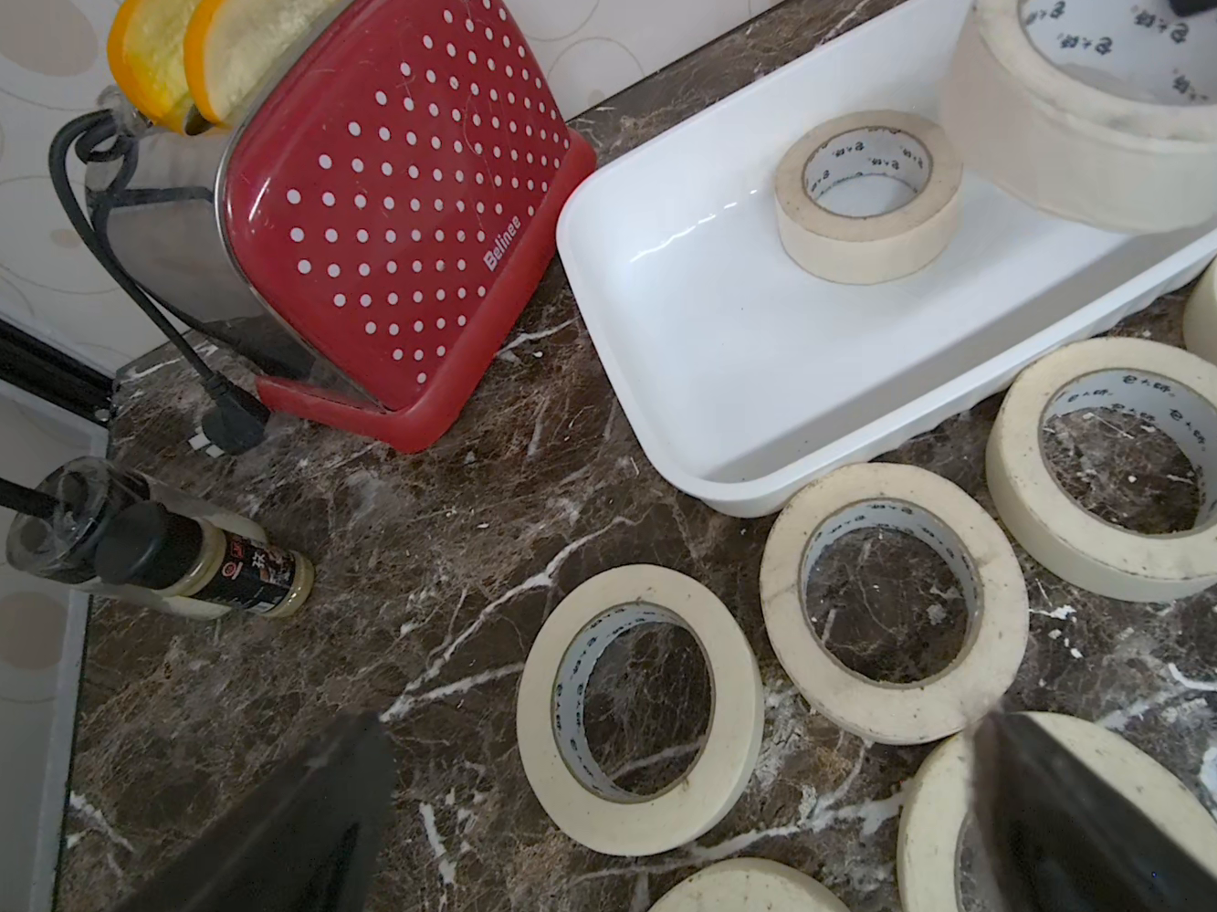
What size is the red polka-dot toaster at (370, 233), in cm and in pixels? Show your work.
Actual size ≈ 30.6 cm
Edge pixels: (266, 405), (506, 11)
Apparent size = √((506 − 266)² + (405 − 11)²) = 461 px
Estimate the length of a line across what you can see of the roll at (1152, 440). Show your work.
Actual size ≈ 11.8 cm
Edge pixels: (1090, 590), (1189, 354)
Apparent size = √((1189 − 1090)² + (590 − 354)²) = 256 px
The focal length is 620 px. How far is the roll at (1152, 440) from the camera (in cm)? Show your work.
Distance = focal length × actual size / apparent size = 620 × 11.8 / 256 = 28.6 cm
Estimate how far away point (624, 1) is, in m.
0.556
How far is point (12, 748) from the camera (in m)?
0.415
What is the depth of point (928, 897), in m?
0.228
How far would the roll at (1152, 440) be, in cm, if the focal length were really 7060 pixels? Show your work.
Distance = focal length × actual size / apparent size = 7060 × 11.8 / 256 = 325.4 cm
